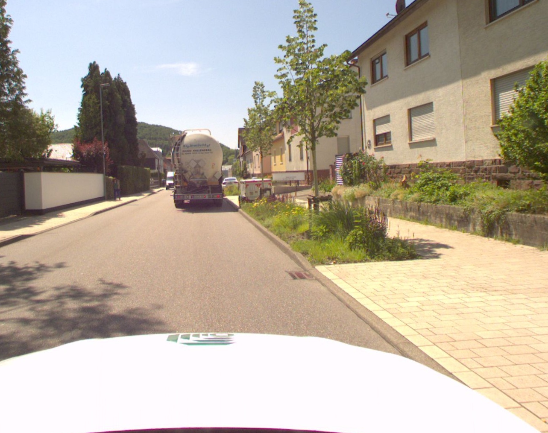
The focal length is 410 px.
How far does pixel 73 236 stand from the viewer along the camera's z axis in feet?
35.6

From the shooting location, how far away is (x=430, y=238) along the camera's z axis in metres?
9.28

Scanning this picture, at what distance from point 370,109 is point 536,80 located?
12641 millimetres

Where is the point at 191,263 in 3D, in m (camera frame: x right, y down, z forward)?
(-1.54, 0.83, 7.41)

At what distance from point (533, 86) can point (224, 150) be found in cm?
1305

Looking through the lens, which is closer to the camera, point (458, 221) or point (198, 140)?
point (458, 221)

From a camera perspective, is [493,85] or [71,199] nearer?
[493,85]

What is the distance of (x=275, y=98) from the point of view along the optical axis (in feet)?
29.5

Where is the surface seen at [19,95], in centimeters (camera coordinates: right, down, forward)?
(-1126, -526, 1617)

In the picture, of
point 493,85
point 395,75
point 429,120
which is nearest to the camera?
point 493,85

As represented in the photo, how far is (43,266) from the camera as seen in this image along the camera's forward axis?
698 cm

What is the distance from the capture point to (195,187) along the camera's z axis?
2154 cm

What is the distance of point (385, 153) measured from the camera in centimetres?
1984

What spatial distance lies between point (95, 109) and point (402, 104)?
95.5ft

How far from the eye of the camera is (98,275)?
6533 mm

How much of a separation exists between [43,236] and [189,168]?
8.77 metres

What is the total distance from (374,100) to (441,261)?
1467cm

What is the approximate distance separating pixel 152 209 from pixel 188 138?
4.18 metres

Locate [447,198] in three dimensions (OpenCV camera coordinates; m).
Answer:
(3.90, -0.47, 10.72)

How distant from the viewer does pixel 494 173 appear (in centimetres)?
1314

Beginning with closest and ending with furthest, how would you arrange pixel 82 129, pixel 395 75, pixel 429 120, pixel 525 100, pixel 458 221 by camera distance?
pixel 525 100
pixel 458 221
pixel 429 120
pixel 395 75
pixel 82 129

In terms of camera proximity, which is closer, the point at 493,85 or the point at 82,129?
the point at 493,85

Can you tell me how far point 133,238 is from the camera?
10401 mm
